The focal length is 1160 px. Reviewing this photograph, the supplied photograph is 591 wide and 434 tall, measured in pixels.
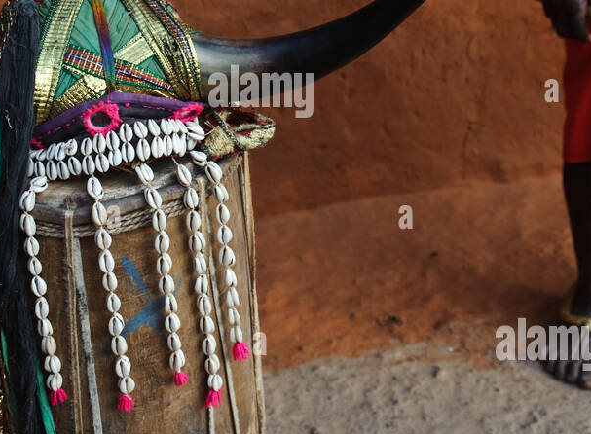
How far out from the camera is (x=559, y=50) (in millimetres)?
4218

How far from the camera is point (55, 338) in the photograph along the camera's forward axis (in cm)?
197

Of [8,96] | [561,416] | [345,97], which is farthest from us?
[345,97]

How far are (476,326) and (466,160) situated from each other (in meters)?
0.82

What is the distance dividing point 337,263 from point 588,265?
0.89 m

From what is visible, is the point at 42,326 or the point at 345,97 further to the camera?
the point at 345,97

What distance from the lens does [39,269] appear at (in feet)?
6.26

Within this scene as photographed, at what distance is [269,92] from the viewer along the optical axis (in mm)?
2112

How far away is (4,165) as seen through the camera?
6.22 feet

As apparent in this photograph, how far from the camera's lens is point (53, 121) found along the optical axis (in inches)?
76.5

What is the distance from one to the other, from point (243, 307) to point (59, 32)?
609 mm

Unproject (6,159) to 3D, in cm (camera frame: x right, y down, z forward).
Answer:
(-48, -10, 189)

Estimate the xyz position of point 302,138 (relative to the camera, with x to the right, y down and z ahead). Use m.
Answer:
(0.02, -0.28, 4.15)

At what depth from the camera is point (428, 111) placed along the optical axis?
166 inches

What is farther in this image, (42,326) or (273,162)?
(273,162)

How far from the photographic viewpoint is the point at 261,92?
2.08 m

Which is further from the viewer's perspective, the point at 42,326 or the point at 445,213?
the point at 445,213

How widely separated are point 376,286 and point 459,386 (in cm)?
57

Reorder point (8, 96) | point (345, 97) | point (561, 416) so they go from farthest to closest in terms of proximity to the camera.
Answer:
point (345, 97), point (561, 416), point (8, 96)

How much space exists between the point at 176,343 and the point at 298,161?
2254 mm

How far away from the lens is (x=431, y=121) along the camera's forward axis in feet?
13.9

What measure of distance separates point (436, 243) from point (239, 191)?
2.14 metres

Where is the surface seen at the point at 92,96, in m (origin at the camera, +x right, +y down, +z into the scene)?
(-0.35, -0.20, 1.95)
